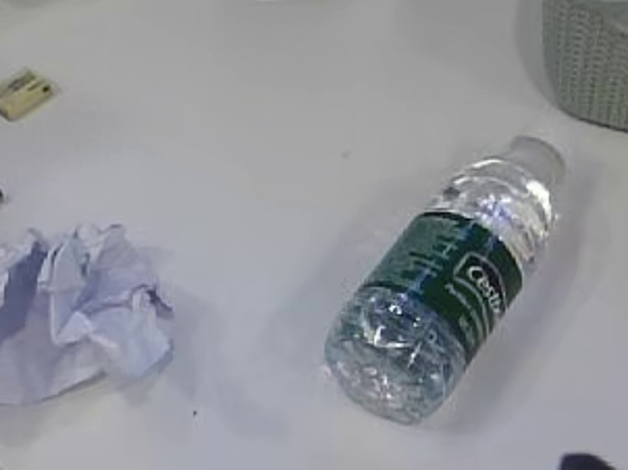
Q: To pick up the bottle, how wide is it across? Say it as you would aloud.
A: Six centimetres
Q: How far is the bottle from where the picture was taken? Say it as you would aloud.
A: Forty-four centimetres
